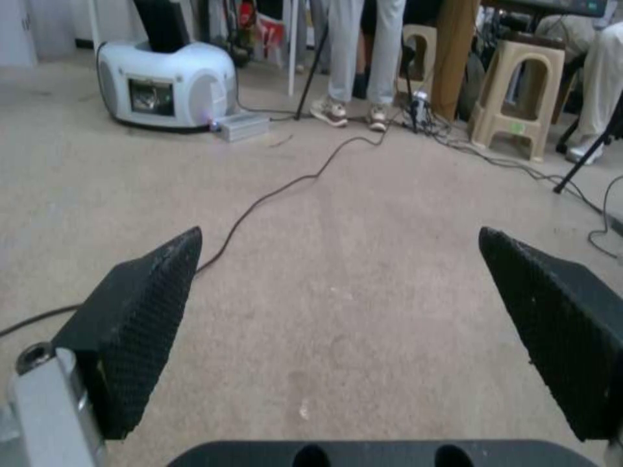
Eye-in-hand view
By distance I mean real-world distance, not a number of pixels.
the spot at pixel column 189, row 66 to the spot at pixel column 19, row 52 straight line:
1.26 m.
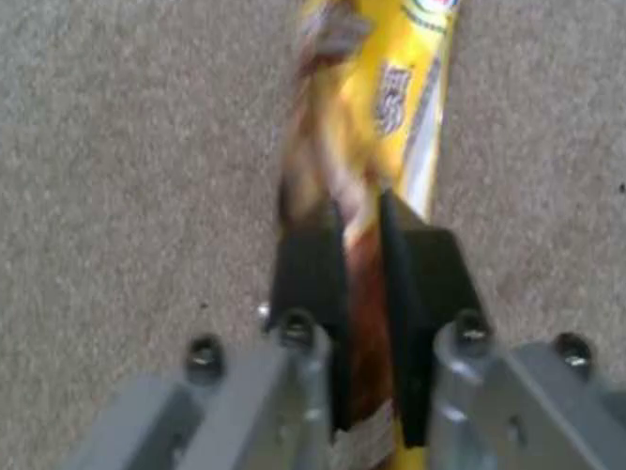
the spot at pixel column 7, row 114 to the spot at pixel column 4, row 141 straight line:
0.01 m.
